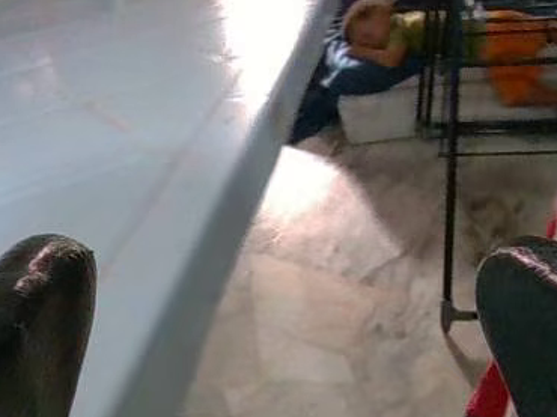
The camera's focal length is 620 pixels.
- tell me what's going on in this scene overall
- the camera is looking down past the edge of a pale, shiny surface toward a light stone-like floor with bright sunlight on it. in the background a small child is lying down on something dark blue, partly behind a black metal frame. two dark gripper fingers show at the left and right edges.
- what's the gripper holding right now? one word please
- nothing
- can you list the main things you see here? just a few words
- pale tabletop, black metal frame, sleeping child, tiled floor
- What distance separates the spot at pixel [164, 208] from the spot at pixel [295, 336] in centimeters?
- 93.0 cm
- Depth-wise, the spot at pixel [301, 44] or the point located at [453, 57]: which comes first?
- the spot at pixel [301, 44]
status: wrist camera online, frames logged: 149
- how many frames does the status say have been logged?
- the status says 149 frames have been logged.
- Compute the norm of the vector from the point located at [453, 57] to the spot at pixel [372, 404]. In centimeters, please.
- 61.8 cm
